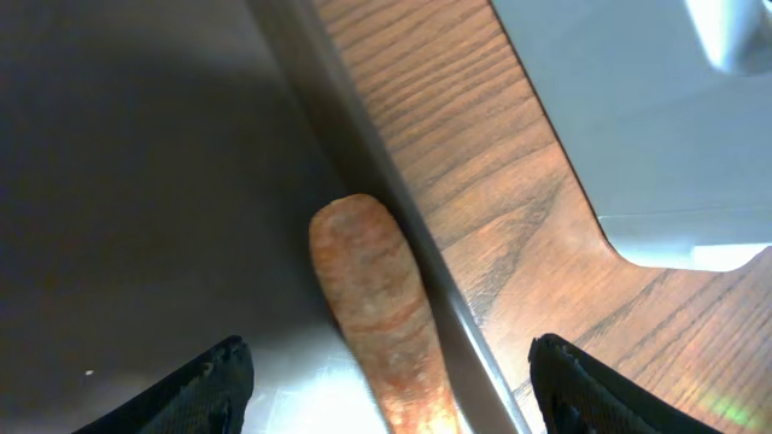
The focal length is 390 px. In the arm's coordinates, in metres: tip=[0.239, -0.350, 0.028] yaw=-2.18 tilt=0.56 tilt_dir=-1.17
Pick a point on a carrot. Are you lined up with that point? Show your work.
Carrot: at (366, 267)
Where the gripper would land: (372, 342)
Offset right in the picture ≈ -0.002 m
Offset up in the picture ≈ 0.020 m
Picture right, in the arm's axes = (cos(yaw), sin(yaw)) = (cos(-2.18), sin(-2.18)) = (-0.572, -0.820)
Picture up, in the arm's axes = (-sin(yaw), cos(yaw)) = (0.820, -0.572)
Move = offset right × picture right + offset up × picture up = -0.002 × (-0.572, -0.820) + 0.020 × (0.820, -0.572) = (0.018, -0.010) m
Target = tip + move = (0.239, -0.350) + (0.018, -0.010) = (0.257, -0.360) m
Length of the move = √(0.018² + (-0.010)²) = 0.021 m
Lined up (within 0.02 m)? 0.021 ≥ 0.02, so no
